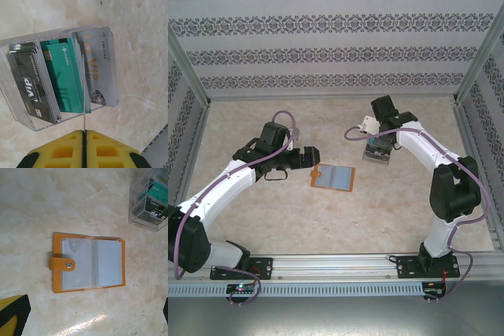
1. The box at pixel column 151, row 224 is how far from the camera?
approx. 36.5 centimeters
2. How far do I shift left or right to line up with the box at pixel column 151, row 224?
14.4 centimeters to the right
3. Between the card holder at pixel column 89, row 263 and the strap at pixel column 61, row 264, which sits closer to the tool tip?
the strap
